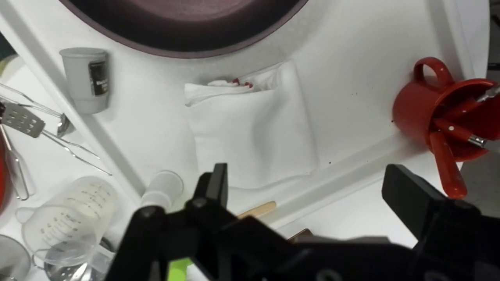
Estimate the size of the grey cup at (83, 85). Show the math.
Physical span ≈ 7.4 cm
Opposite edges: (83, 47), (83, 113)
Span in pixels = 113 - 47 = 66 px
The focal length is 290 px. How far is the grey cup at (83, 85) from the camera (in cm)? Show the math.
Distance = focal length × physical span / span in pixels = 290 × 7.4 / 66 = 32.5 cm
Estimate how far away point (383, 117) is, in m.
0.384
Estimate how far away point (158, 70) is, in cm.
34.9
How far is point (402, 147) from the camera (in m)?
0.392
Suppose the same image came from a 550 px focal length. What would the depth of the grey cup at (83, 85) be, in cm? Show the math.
Distance = focal length × physical span / span in pixels = 550 × 7.4 / 66 = 61.7 cm
